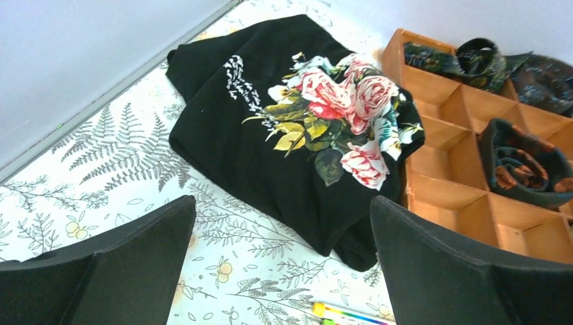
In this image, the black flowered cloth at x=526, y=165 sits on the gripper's right.
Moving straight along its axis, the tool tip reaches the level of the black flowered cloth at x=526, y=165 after 12 cm.
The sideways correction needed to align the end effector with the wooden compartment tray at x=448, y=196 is 17 cm to the right.
